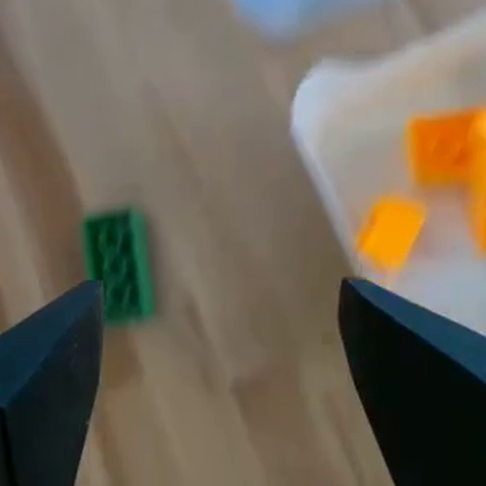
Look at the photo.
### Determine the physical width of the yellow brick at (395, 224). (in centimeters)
2.2cm

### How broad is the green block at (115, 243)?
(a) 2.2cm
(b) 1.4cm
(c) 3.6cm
(c) 3.6cm

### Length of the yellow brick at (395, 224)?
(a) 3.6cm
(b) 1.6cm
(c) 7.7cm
(a) 3.6cm

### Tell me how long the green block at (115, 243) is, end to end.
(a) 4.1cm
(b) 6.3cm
(b) 6.3cm

